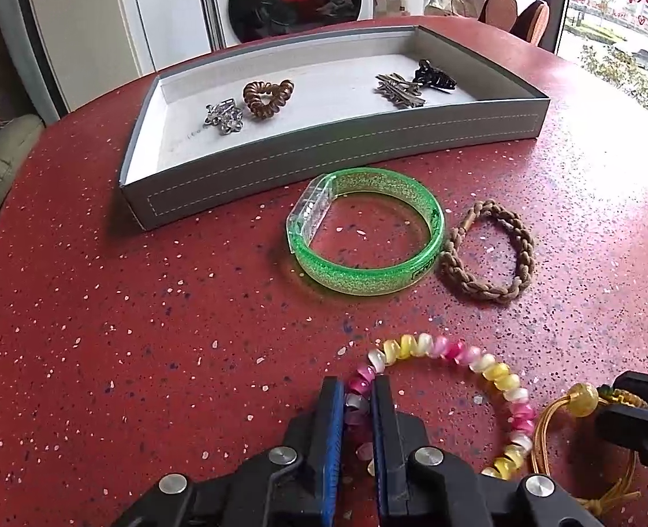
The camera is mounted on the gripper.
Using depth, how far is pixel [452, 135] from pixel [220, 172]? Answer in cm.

Close to 14.2 centimetres.

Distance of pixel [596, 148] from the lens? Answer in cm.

Roughly 22.3 centimetres.

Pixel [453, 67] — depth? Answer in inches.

The camera is 11.8 inches from pixel [453, 67].

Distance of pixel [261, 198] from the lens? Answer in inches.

About 7.9 inches.

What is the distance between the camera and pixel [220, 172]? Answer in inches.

Depth: 7.1 inches.

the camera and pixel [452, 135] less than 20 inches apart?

Yes

